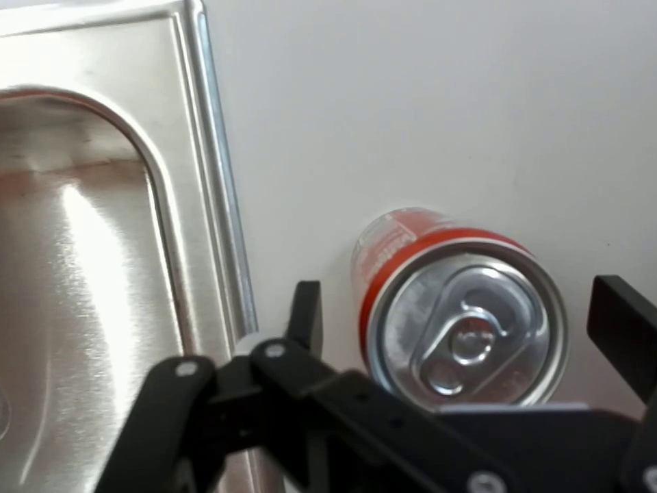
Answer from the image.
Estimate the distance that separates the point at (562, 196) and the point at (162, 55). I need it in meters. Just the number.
0.189
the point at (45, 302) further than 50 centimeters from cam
no
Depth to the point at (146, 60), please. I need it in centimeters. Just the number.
21.8
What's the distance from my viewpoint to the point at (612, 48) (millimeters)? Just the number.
218
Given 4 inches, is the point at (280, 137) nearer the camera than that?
no
